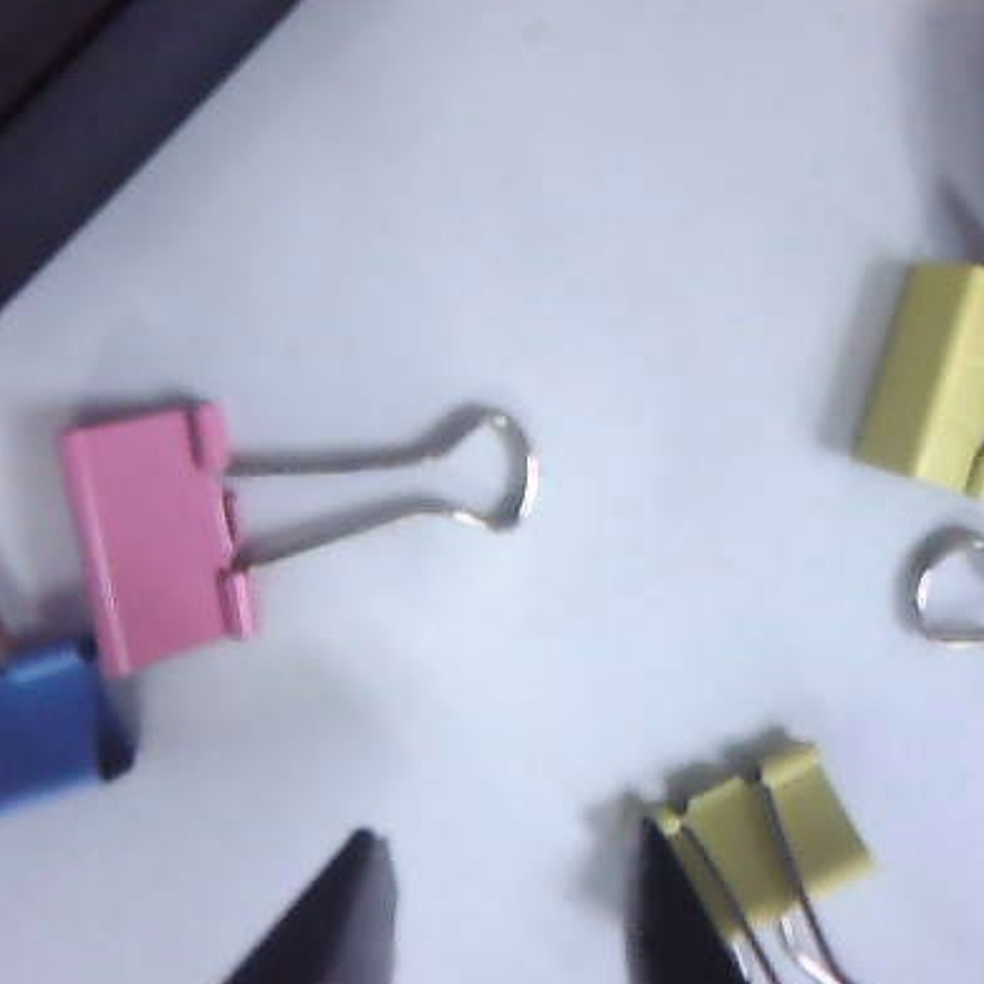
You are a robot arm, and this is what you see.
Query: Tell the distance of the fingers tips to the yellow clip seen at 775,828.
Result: 1.9 inches
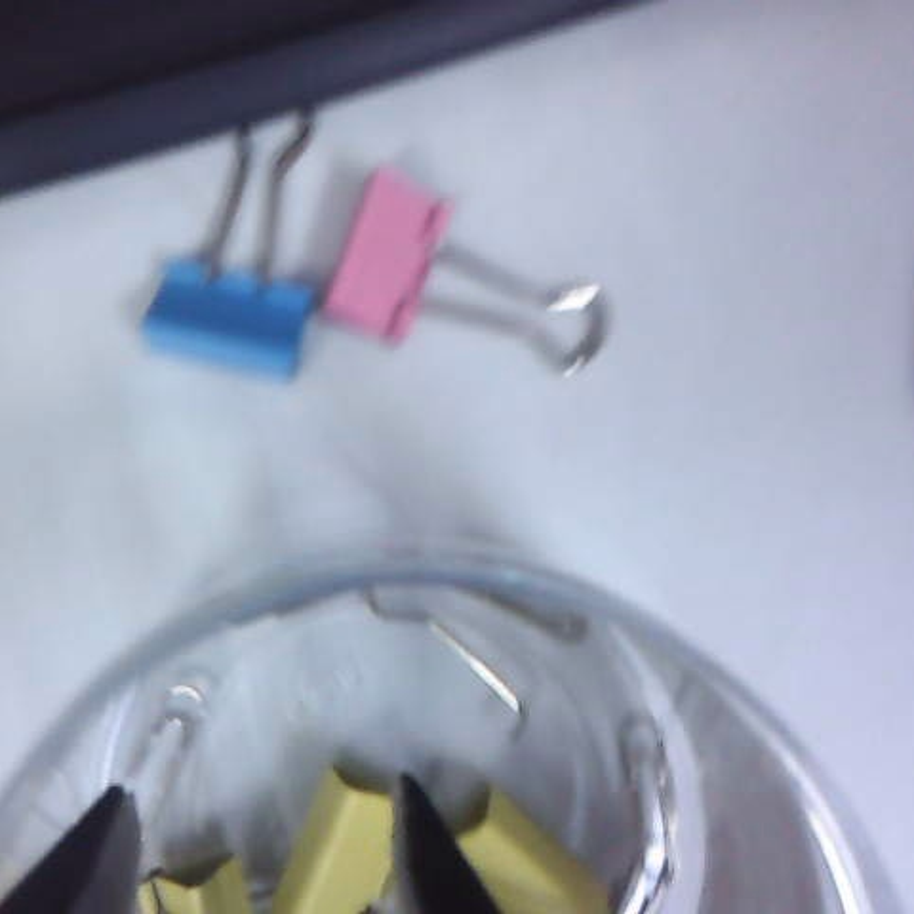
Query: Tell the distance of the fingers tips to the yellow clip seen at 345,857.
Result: 2.1 inches
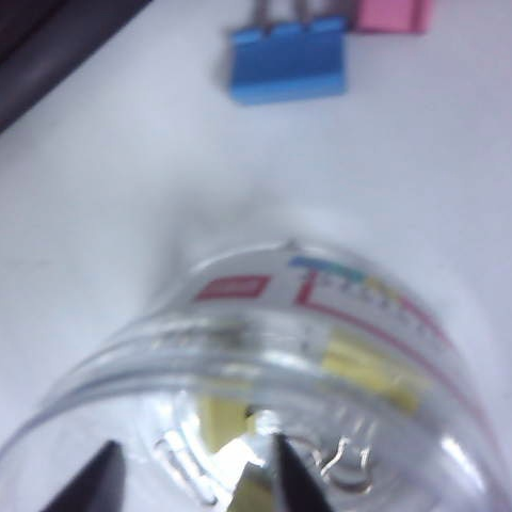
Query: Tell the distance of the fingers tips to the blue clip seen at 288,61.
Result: 3.2 inches
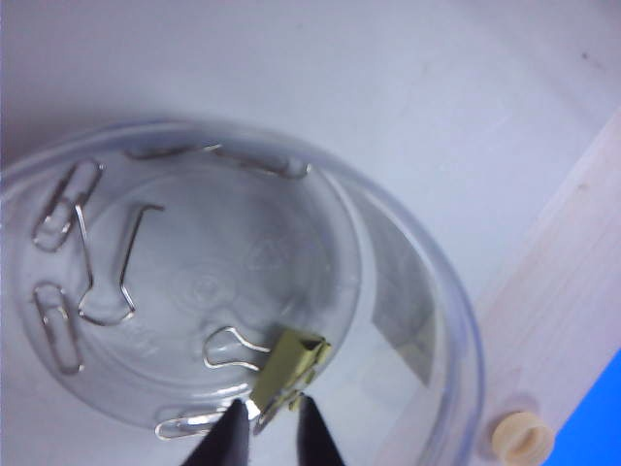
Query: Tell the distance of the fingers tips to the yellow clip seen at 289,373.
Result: 1.4 inches
